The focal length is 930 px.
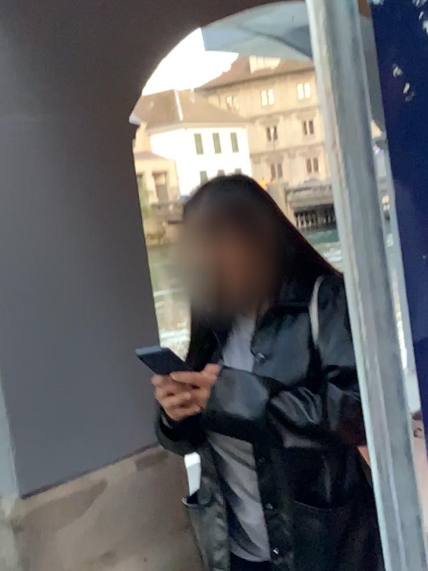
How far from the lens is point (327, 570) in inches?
68.6

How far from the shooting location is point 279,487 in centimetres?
173

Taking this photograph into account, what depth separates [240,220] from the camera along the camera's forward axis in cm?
176

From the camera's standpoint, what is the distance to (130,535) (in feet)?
6.84

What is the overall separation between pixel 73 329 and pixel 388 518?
155 cm

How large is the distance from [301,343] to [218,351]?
0.16 metres

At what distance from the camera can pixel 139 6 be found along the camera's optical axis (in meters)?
2.22

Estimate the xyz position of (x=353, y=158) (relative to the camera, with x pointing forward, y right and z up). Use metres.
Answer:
(0.54, 0.08, 0.07)

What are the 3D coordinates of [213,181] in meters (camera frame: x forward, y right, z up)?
(1.79, 0.00, 0.20)

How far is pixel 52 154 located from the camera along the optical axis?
203 cm

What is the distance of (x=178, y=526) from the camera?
7.26ft

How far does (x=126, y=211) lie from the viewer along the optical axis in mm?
2207

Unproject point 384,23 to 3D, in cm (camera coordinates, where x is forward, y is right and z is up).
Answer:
(51, 9, 14)

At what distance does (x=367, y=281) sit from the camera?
1.76 feet
